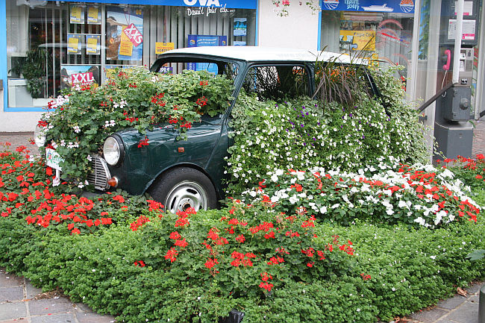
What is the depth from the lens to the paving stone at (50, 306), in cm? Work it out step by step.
Edges: (29, 308), (71, 304)
Real span parallel to the image plane ≈ 29.0 cm
Apparent span = √((71 − 29)² + (308 − 304)²) = 42 px
Focal length ≈ 610 px
Depth = focal length × real span / apparent span = 610 × 29.0 / 42 = 421.2 cm
